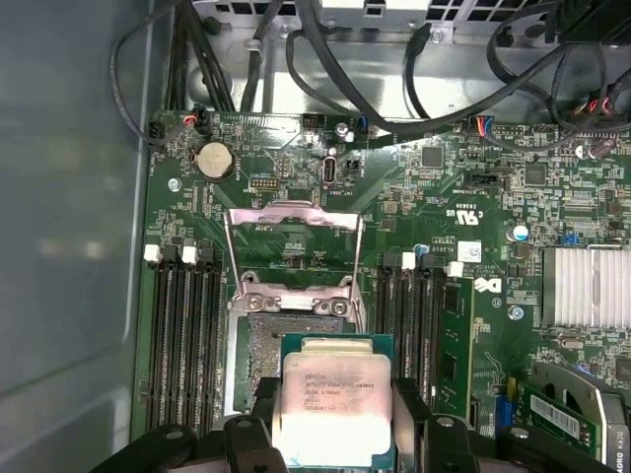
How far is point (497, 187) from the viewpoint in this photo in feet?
0.718

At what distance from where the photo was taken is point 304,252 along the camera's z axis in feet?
0.722

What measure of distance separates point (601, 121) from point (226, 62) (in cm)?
22.2

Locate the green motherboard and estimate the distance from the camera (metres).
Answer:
[444,188], 0.220 metres

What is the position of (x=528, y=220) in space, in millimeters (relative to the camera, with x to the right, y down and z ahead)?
(121, -12, 217)

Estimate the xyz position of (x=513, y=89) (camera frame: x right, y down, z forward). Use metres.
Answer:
(0.106, -0.080, 0.206)

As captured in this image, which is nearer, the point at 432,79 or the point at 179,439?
the point at 179,439

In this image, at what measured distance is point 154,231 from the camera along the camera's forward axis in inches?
8.80

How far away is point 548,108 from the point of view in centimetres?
21.9

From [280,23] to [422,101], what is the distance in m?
0.099

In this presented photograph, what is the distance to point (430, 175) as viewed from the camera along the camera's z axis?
0.724ft

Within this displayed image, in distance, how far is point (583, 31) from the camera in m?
0.168

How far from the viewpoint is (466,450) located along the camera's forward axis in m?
0.094

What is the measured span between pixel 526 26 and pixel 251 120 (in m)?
0.174

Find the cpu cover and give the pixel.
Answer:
(291,216)

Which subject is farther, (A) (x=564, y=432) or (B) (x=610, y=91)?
(B) (x=610, y=91)

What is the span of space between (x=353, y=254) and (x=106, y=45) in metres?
0.160

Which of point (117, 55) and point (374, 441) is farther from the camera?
point (117, 55)

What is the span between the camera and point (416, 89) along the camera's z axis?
236 mm
